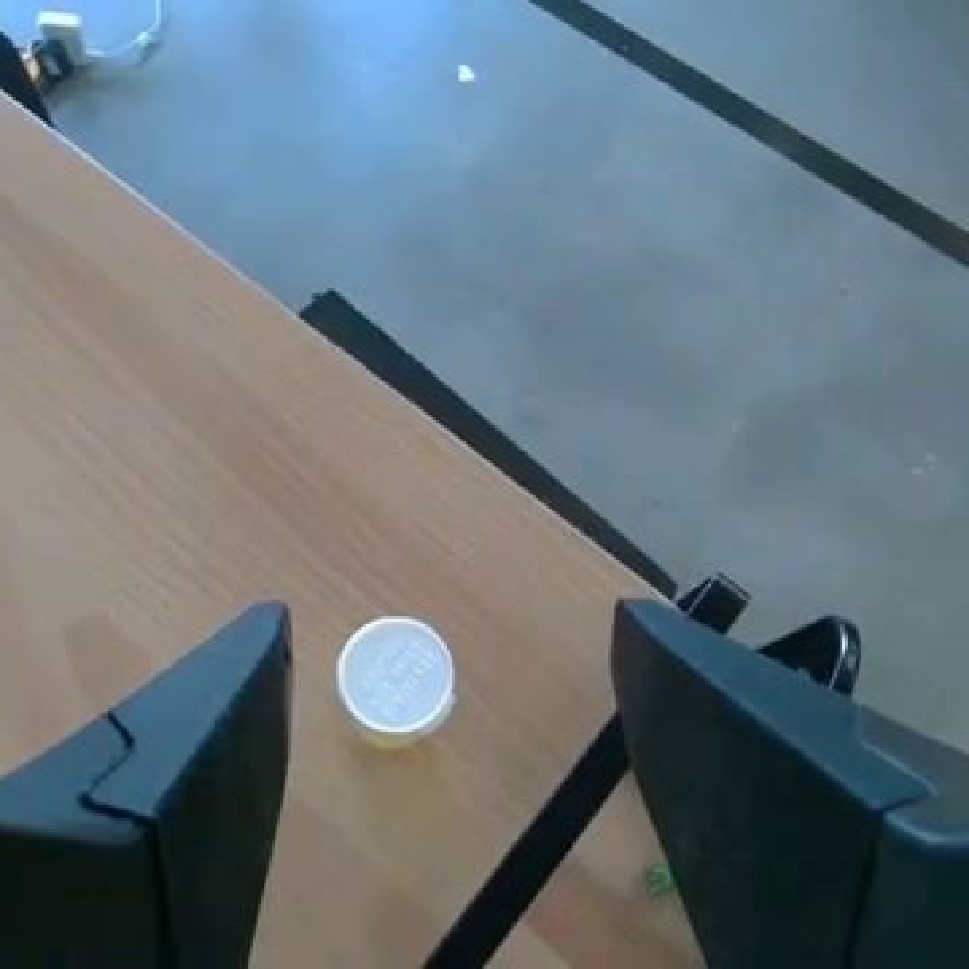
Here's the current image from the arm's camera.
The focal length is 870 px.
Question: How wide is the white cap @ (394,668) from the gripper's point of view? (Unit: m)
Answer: 0.026 m

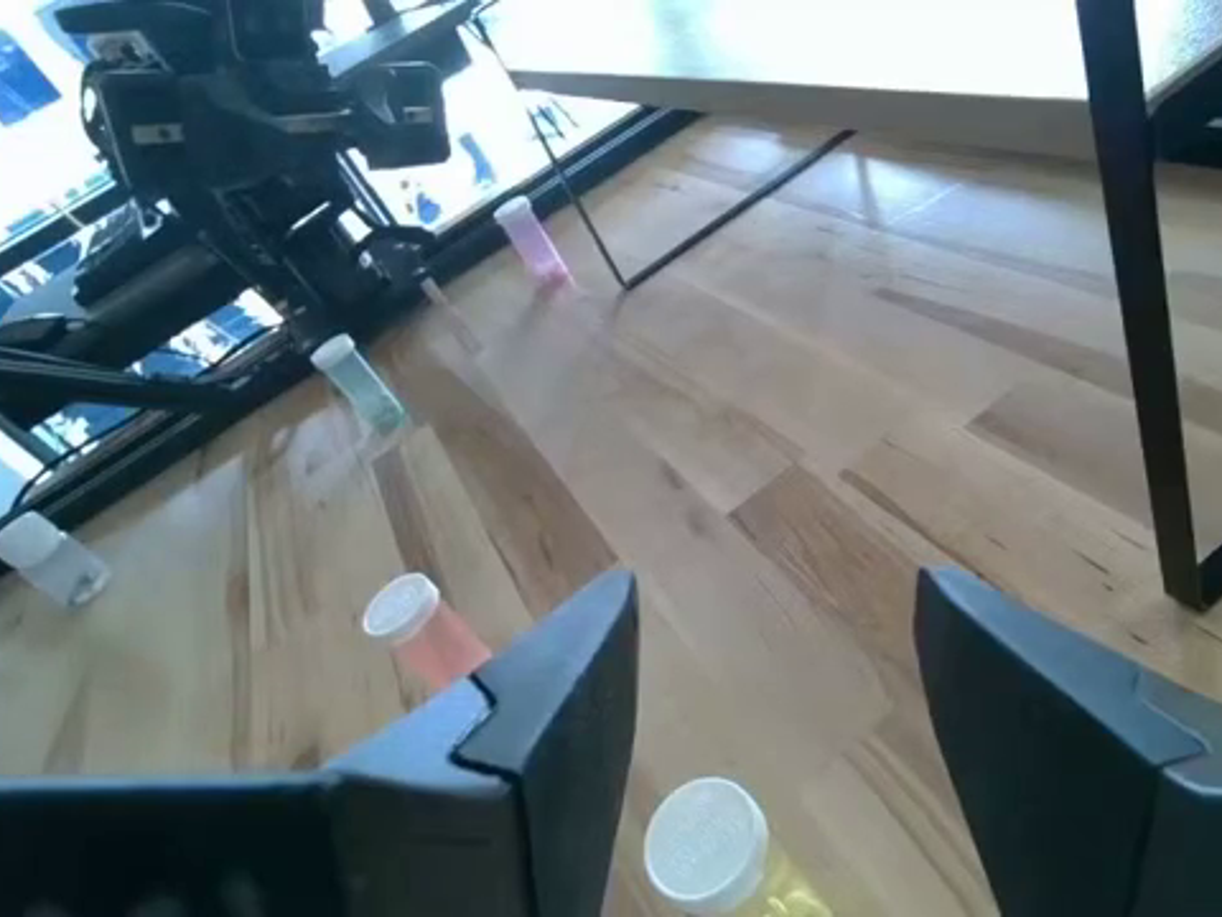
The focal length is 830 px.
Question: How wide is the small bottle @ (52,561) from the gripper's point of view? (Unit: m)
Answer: 0.038 m

